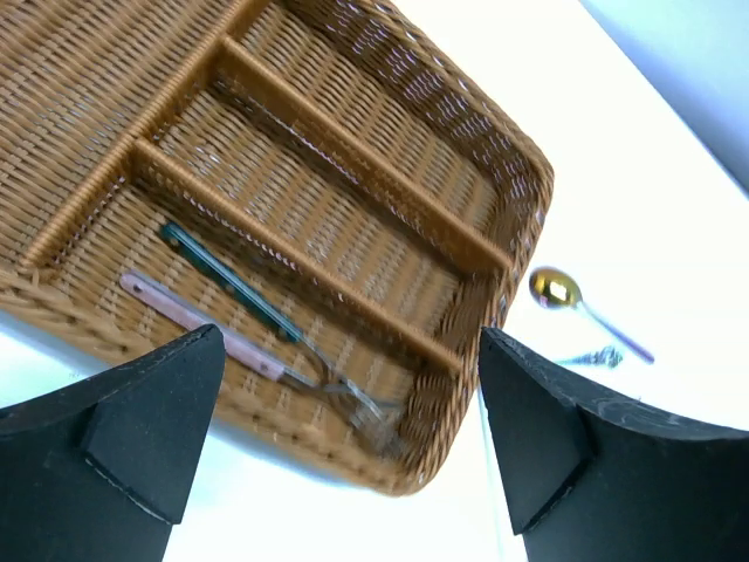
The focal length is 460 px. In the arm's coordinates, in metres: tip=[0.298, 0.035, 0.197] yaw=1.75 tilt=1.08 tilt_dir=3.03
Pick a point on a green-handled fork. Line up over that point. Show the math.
Green-handled fork: at (228, 281)
Where the gripper would land: (230, 339)
Offset right in the picture ≈ -0.004 m
Offset up in the picture ≈ 0.037 m
Picture right, in the arm's axes = (cos(yaw), sin(yaw)) = (cos(1.75), sin(1.75)) = (-0.178, 0.984)
Picture up, in the arm's axes = (-sin(yaw), cos(yaw)) = (-0.984, -0.178)
Move = offset right · picture right + offset up · picture up = -0.004 · (-0.178, 0.984) + 0.037 · (-0.984, -0.178) = (-0.036, -0.011) m
Goal = tip + move = (0.298, 0.035) + (-0.036, -0.011) = (0.262, 0.024) m
Length of the move = √((-0.036)² + (-0.011)²) = 0.038 m
Lined up already (within 0.02 m)? 0.038 ≥ 0.02, so no
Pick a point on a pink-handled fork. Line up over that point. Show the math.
Pink-handled fork: at (187, 314)
Where the gripper would land: (230, 339)
Offset right in the picture ≈ -0.030 m
Offset up in the picture ≈ 0.016 m
Picture right, in the arm's axes = (cos(yaw), sin(yaw)) = (cos(1.75), sin(1.75)) = (-0.178, 0.984)
Picture up, in the arm's axes = (-sin(yaw), cos(yaw)) = (-0.984, -0.178)
Move = offset right · picture right + offset up · picture up = -0.030 · (-0.178, 0.984) + 0.016 · (-0.984, -0.178) = (-0.010, -0.032) m
Goal = tip + move = (0.298, 0.035) + (-0.010, -0.032) = (0.288, 0.003) m
Length of the move = √((-0.010)² + (-0.032)²) = 0.034 m
Lined up already (within 0.02 m)? 0.034 ≥ 0.02, so no
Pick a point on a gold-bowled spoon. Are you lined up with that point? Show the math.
Gold-bowled spoon: at (555, 288)
Where the gripper would land: (230, 339)
Offset right in the picture ≈ 0.305 m
Offset up in the picture ≈ 0.050 m
Picture right, in the arm's axes = (cos(yaw), sin(yaw)) = (cos(1.75), sin(1.75)) = (-0.178, 0.984)
Picture up, in the arm's axes = (-sin(yaw), cos(yaw)) = (-0.984, -0.178)
Move = offset right · picture right + offset up · picture up = 0.305 · (-0.178, 0.984) + 0.050 · (-0.984, -0.178) = (-0.103, 0.291) m
Goal = tip + move = (0.298, 0.035) + (-0.103, 0.291) = (0.195, 0.326) m
Length of the move = √((-0.103)² + 0.291²) = 0.309 m
Lined up (within 0.02 m)? 0.309 ≥ 0.02, so no
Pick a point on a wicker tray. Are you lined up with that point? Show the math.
Wicker tray: at (529, 176)
Where the gripper would land: (230, 339)
Offset right in the picture ≈ 0.227 m
Offset up in the picture ≈ 0.136 m
Picture right, in the arm's axes = (cos(yaw), sin(yaw)) = (cos(1.75), sin(1.75)) = (-0.178, 0.984)
Picture up, in the arm's axes = (-sin(yaw), cos(yaw)) = (-0.984, -0.178)
Move = offset right · picture right + offset up · picture up = 0.227 · (-0.178, 0.984) + 0.136 · (-0.984, -0.178) = (-0.174, 0.199) m
Goal = tip + move = (0.298, 0.035) + (-0.174, 0.199) = (0.124, 0.234) m
Length of the move = √((-0.174)² + 0.199²) = 0.264 m
Lined up (within 0.02 m)? 0.264 ≥ 0.02, so no
